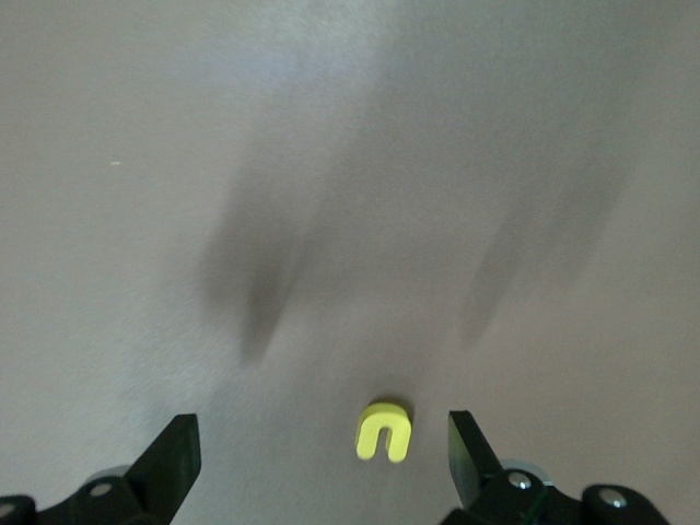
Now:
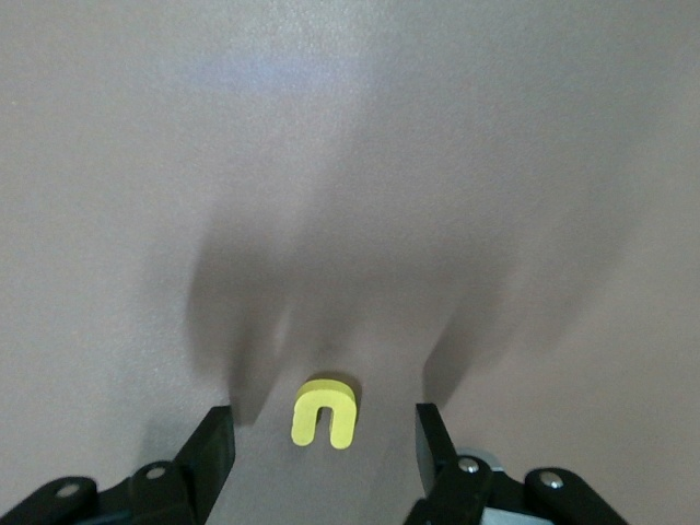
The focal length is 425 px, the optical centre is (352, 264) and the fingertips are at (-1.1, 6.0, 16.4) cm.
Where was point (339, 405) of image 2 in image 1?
[397, 425]
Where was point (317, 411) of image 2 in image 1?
[379, 430]
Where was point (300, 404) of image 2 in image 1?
[365, 424]
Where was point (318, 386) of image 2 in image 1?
[381, 410]
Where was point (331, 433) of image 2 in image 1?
[390, 448]
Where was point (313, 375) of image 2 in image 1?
[375, 399]
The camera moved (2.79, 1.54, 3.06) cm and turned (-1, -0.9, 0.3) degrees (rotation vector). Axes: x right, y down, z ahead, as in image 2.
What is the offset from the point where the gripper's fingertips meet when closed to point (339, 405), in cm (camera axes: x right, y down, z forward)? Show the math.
In image 1: (397, 425)
Lens distortion: small
Without the rotation = (397, 425) rotated by (1, 0.9, -0.3) degrees = (404, 417)
Disparity in x = 404 - 339 = 65 px
Pixels from centre = 404 - 352 = 52 px
Depth = (focal length · move right - pixels from centre · move ahead) / disparity = (425 · 2.79 - 52 · 3.06) / 65 = (1185.75 - 159.12) / 65 = 1026.63 / 65 = 15.8 cm
Right of the camera = (x - centre x) · depth / focal length = (339 - 352) · 15.8 / 425 = -0.5 cm
Down from the camera = (y - centre y) · depth / focal length = (405 - 264) · 15.8 / 425 = 5.2 cm
Offset = (right, down, depth) - fingertips = (-0.5, 5.2, 15.8) - (-1.1, 6.0, 16.4) = (0.6, -0.8, -0.6) cm
Between the fingers? yes
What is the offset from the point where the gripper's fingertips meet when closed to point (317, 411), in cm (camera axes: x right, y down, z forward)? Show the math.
In image 1: (379, 430)
Lens distortion: small
Without the rotation = (379, 430) rotated by (1, 0.9, -0.3) degrees = (386, 422)
Disparity in x = 386 - 317 = 69 px
Pixels from centre = 386 - 352 = 34 px
Depth = (focal length · move right - pixels from centre · move ahead) / disparity = (425 · 2.79 - 34 · 3.06) / 69 = (1185.75 - 104.04) / 69 = 1081.71 / 69 = 15.7 cm
Right of the camera = (x - centre x) · depth / focal length = (317 - 352) · 15.7 / 425 = -1.3 cm
Down from the camera = (y - centre y) · depth / focal length = (411 - 264) · 15.7 / 425 = 5.4 cm
Offset = (right, down, depth) - fingertips = (-1.3, 5.4, 15.7) - (-1.1, 6.0, 16.4) = (-0.2, -0.6, -0.7) cm
Between the fingers? yes
